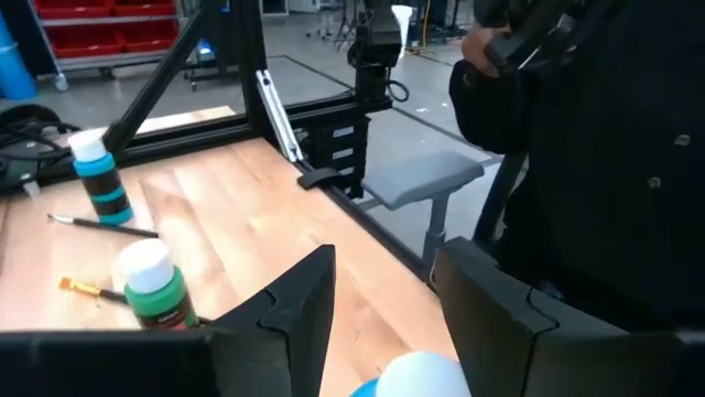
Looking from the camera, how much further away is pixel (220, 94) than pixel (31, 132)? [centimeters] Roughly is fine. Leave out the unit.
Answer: 283
